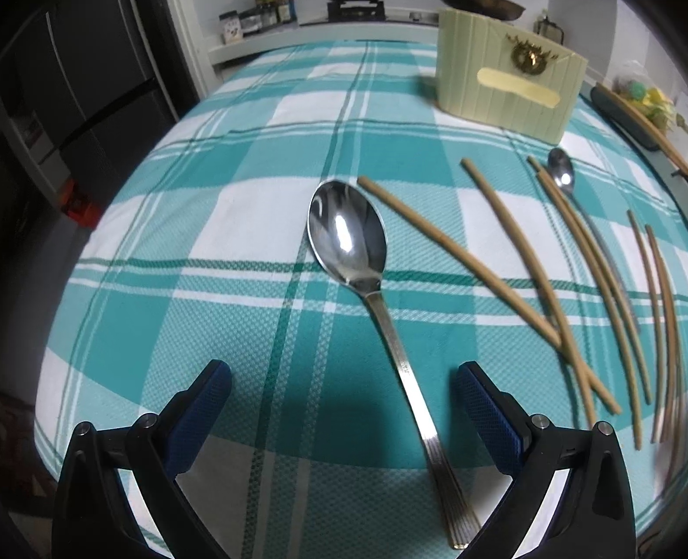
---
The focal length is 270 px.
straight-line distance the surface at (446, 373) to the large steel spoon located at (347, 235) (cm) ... 8.4
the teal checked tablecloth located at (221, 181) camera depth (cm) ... 19.7
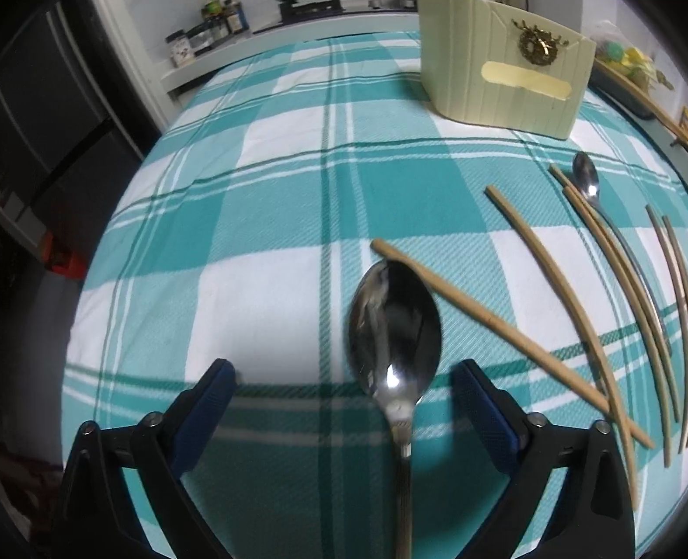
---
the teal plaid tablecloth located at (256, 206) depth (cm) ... 17.3
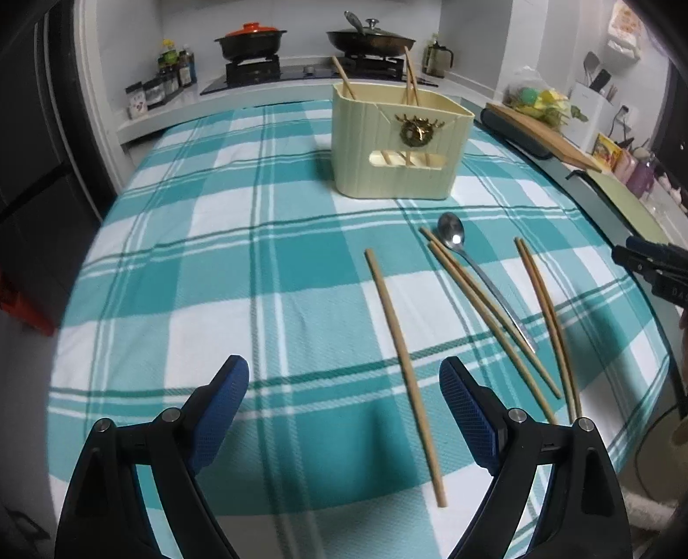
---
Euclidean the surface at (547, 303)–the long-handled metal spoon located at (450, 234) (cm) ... 13.6
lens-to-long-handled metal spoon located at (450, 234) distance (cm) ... 26.9
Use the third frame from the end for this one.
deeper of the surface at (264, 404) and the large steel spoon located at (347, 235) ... large steel spoon located at (347, 235)
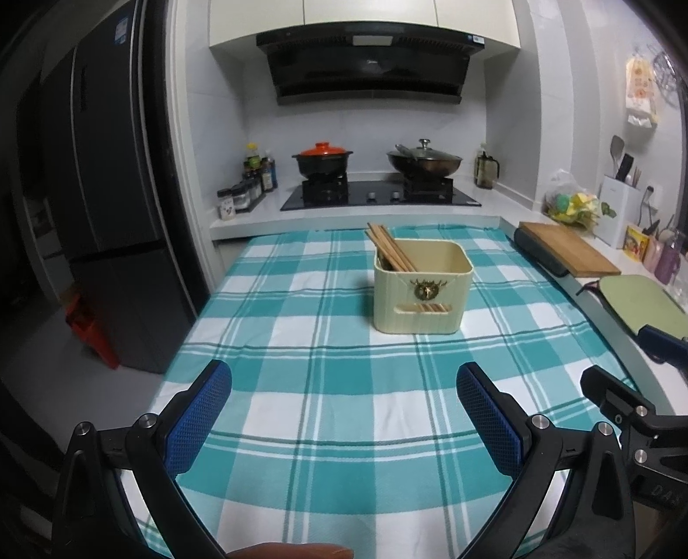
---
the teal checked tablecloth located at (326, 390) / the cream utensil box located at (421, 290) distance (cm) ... 20.5
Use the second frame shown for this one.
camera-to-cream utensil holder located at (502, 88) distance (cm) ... 15.5
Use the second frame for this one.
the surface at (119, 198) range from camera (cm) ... 66.2
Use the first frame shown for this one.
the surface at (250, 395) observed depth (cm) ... 11.2
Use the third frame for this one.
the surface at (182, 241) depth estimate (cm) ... 26.3
